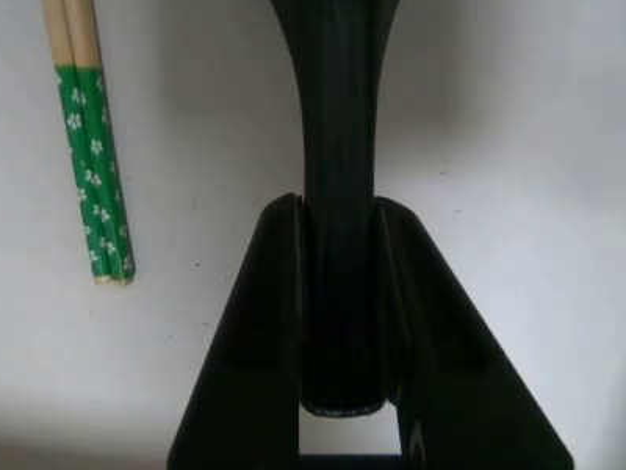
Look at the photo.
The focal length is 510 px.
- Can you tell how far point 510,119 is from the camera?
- 16.9 centimetres
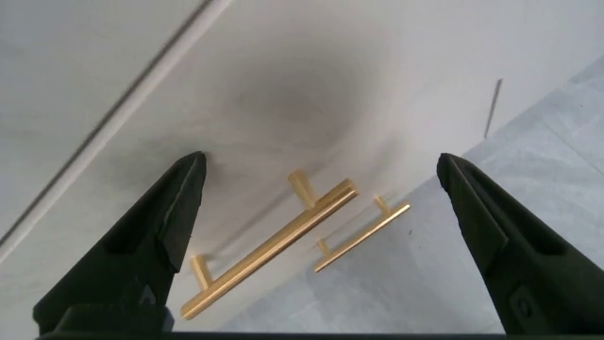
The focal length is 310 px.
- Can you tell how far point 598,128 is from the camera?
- 48.2 centimetres
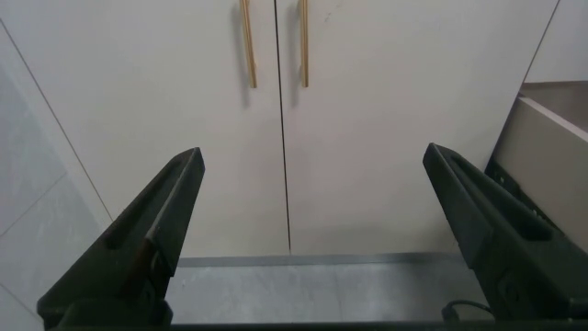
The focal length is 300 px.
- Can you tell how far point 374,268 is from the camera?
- 87.5 centimetres
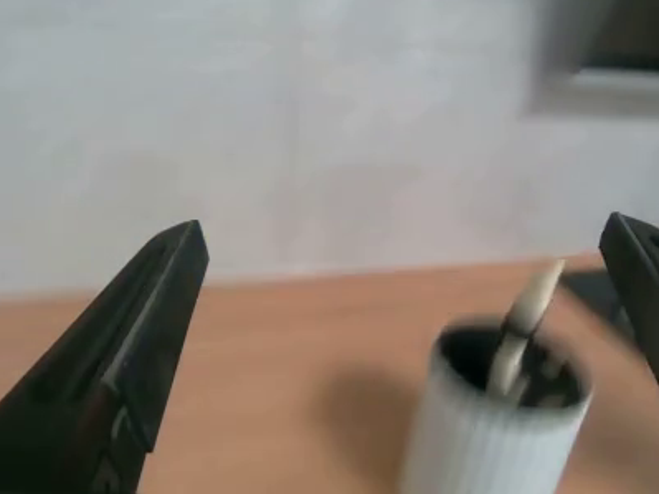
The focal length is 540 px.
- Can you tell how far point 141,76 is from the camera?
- 76.3 centimetres
